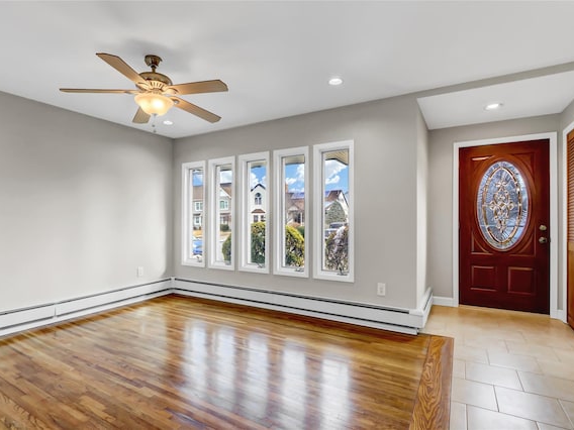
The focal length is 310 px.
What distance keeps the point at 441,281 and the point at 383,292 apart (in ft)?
5.03

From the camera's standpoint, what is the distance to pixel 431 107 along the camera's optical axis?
3763 mm

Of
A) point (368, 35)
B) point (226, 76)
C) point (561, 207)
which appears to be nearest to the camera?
point (368, 35)

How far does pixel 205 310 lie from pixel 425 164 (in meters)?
3.69

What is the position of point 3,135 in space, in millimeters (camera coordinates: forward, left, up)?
(3520, 3171, 888)

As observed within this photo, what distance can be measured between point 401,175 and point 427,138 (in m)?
1.42

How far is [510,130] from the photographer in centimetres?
426

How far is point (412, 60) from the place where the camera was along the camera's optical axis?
2.82m

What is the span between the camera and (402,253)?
11.7 feet

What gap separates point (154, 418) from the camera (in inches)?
79.0

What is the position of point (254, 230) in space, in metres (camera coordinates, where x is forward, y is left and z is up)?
(4.86, 0.51, -0.24)

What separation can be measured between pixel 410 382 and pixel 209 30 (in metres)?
3.13

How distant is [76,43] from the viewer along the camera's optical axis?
8.43 feet

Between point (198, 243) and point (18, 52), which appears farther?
point (198, 243)

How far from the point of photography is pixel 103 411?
82.1 inches

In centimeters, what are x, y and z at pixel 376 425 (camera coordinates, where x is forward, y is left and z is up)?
(193, -55, -130)

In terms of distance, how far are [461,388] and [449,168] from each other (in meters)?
3.20

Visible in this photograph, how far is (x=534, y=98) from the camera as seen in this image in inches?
137

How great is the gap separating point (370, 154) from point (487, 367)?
2428mm

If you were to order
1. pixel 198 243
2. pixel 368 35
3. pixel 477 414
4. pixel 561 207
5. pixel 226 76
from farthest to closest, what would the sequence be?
pixel 198 243 > pixel 561 207 > pixel 226 76 > pixel 368 35 > pixel 477 414

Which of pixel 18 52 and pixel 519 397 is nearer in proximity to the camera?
pixel 519 397

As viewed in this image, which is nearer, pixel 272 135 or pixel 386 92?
pixel 386 92

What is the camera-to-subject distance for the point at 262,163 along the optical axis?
4747 millimetres
